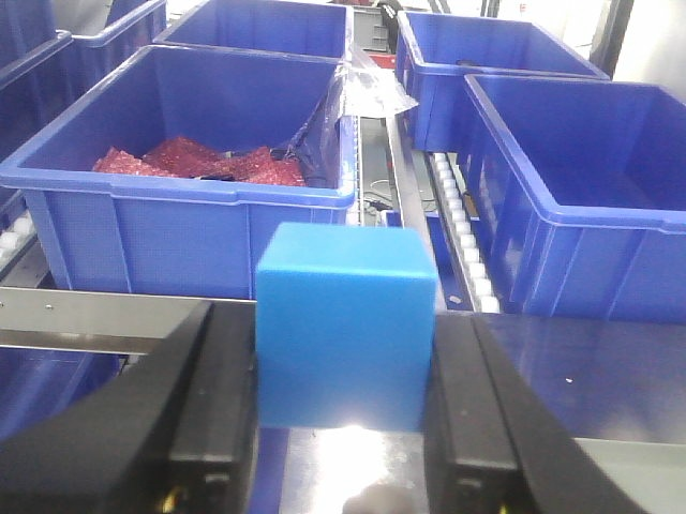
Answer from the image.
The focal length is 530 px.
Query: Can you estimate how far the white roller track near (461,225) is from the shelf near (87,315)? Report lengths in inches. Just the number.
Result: 21.1
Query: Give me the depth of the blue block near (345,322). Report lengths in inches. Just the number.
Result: 3.9
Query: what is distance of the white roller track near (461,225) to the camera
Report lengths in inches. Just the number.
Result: 32.2
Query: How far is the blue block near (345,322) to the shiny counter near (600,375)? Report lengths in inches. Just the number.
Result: 19.0
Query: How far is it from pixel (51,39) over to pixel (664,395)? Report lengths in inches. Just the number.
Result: 37.3
